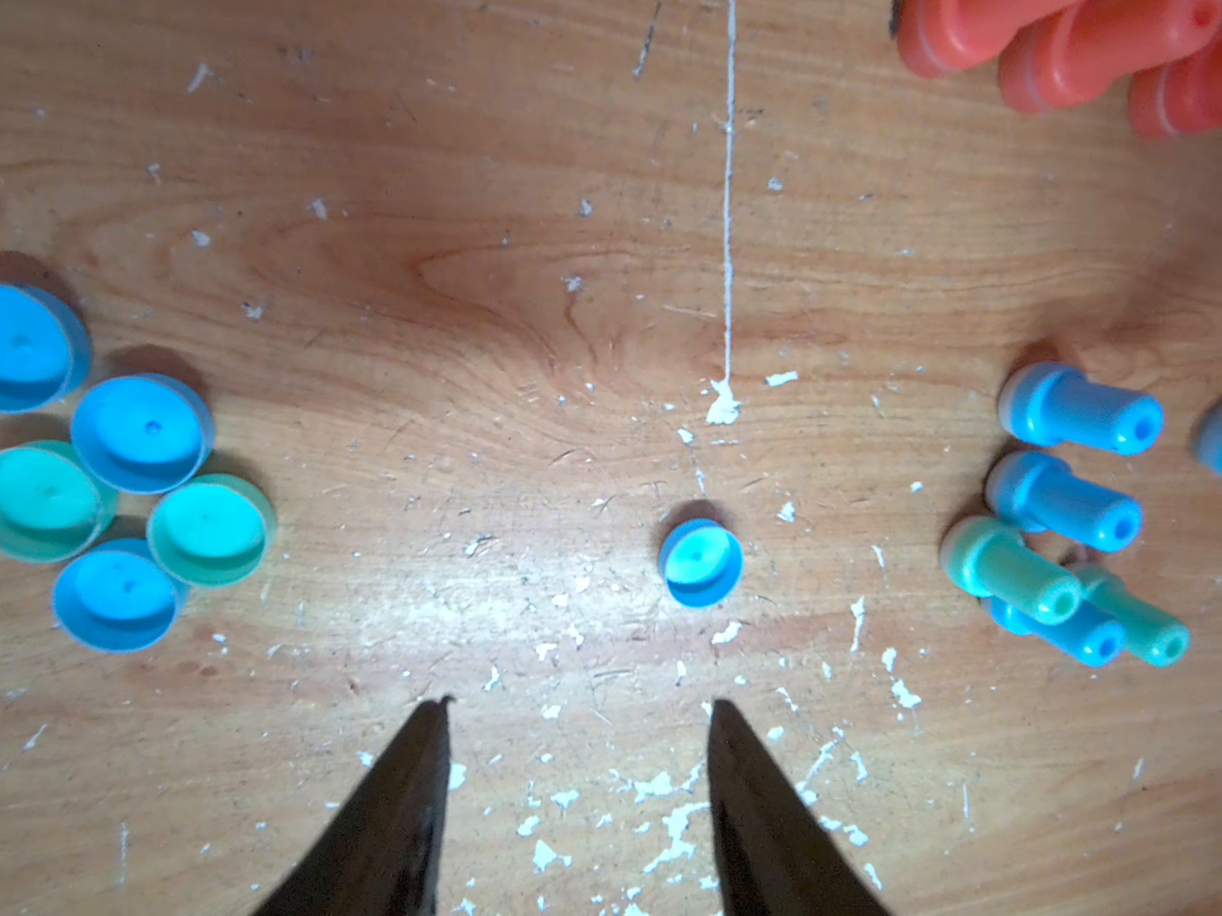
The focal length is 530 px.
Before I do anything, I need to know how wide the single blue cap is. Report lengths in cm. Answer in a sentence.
The width of the single blue cap is 2.7 centimeters.
